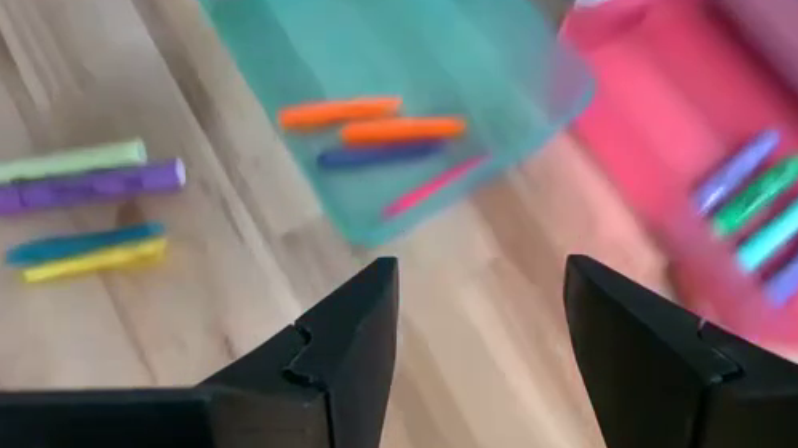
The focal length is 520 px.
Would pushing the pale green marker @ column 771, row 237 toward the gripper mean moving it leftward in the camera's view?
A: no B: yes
B
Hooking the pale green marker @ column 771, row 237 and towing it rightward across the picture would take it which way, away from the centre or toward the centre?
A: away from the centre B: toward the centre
A
